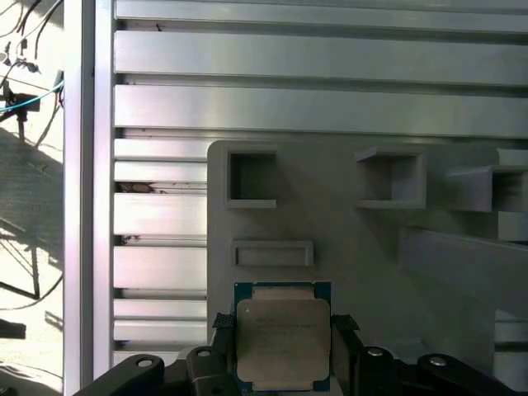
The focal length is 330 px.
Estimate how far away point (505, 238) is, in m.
0.25
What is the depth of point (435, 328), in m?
0.24
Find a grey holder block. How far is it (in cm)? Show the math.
Location: (248, 253)
Endpoints: (231, 253), (313, 253)
Span in pixels = 313 - 231 = 82 px
Real span ≈ 5.6 cm
Depth = focal length · real span / span in pixels = 330 · 5.6 / 82 = 22.5 cm
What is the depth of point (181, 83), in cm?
24.0
